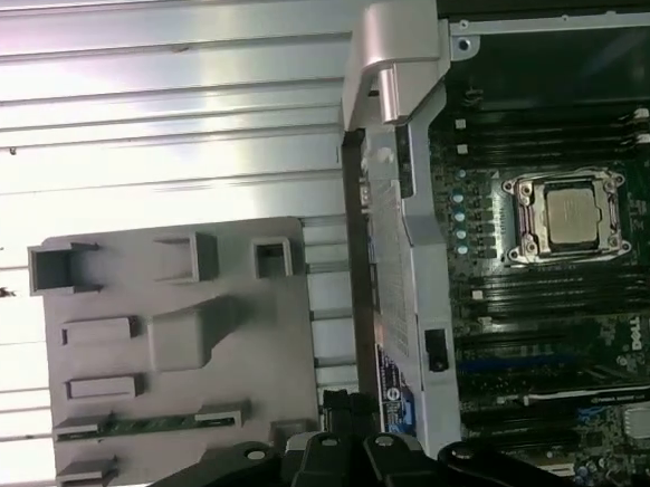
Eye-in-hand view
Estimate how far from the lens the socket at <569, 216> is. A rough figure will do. 36 cm
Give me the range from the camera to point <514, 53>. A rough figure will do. 24 cm
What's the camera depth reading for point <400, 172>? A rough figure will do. 22 cm
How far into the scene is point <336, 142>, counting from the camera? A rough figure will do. 38 cm
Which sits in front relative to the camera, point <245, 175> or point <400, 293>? Point <400, 293>
